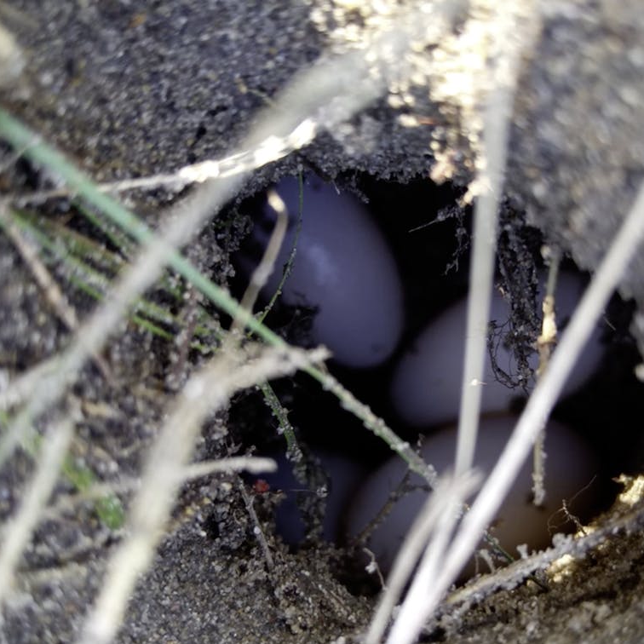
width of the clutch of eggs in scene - 5.0 centimetres.
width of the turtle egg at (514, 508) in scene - 2.0 centimetres.
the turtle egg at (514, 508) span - 3.3 centimetres.
